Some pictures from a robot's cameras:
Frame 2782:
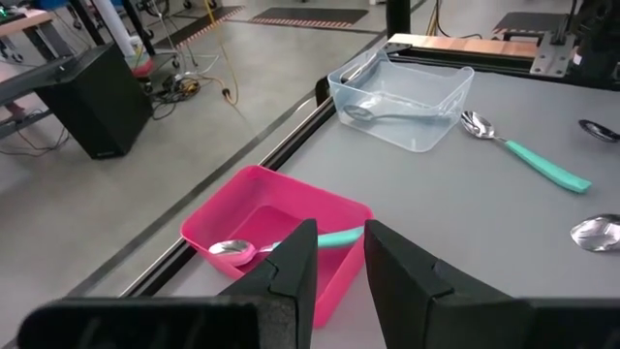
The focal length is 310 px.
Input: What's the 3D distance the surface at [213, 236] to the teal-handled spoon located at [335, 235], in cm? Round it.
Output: 15
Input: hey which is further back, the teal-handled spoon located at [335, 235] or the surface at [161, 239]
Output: surface at [161, 239]
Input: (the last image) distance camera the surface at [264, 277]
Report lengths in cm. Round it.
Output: 6
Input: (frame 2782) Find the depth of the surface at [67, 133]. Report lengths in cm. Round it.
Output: 259
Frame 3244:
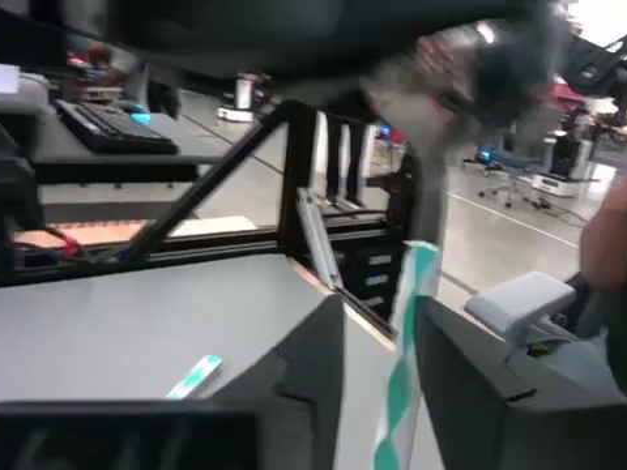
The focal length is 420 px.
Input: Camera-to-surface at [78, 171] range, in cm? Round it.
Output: 88
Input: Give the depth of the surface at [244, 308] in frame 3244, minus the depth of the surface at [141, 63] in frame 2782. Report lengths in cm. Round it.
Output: -244
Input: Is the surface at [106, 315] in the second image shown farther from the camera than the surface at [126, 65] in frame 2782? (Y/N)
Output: N
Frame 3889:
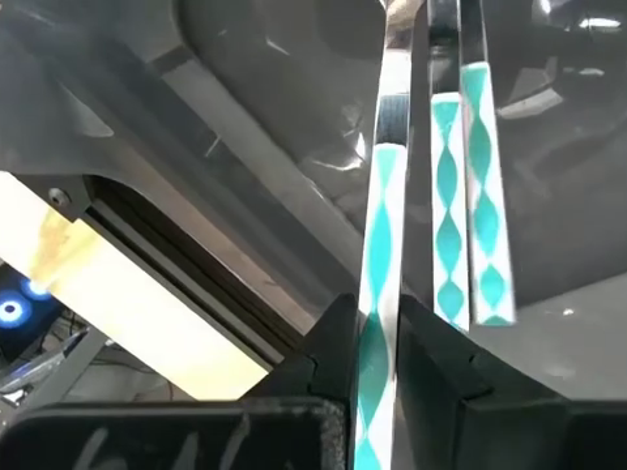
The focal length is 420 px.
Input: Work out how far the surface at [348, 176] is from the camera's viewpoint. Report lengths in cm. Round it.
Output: 16
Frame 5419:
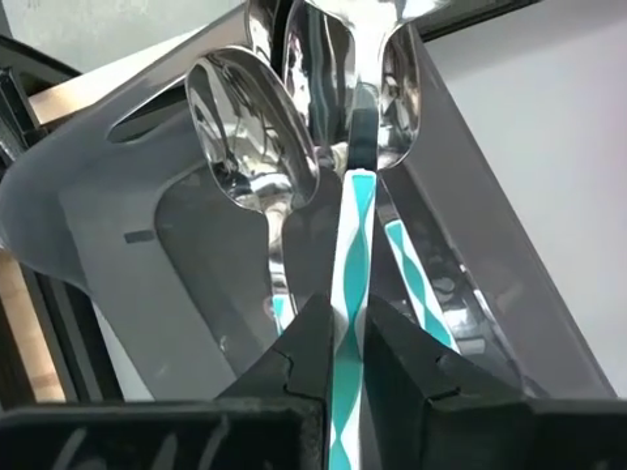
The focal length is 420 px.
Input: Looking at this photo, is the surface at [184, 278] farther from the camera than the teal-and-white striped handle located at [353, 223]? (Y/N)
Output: Y
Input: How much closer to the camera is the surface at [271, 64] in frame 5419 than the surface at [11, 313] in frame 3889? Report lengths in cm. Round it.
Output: 121
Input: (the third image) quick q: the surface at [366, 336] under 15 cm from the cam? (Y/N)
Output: Y
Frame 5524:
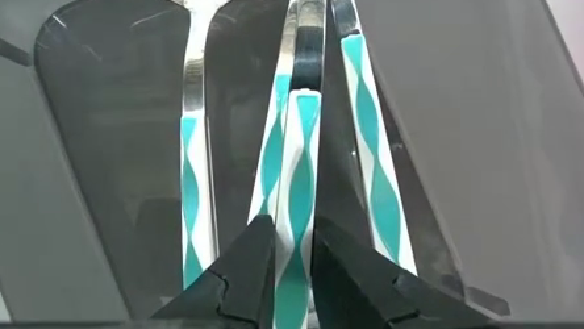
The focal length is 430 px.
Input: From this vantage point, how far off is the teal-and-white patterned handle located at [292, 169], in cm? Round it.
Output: 10
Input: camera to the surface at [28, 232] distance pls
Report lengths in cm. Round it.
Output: 15
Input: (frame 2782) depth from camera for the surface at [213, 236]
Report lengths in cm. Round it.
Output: 38
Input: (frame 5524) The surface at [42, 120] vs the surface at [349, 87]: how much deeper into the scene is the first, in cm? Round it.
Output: 3
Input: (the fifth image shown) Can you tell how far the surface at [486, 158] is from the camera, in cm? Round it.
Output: 17
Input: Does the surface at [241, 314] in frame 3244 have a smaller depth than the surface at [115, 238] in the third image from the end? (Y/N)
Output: N
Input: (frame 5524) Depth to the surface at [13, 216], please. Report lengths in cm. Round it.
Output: 15
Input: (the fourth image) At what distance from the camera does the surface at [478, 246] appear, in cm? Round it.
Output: 19
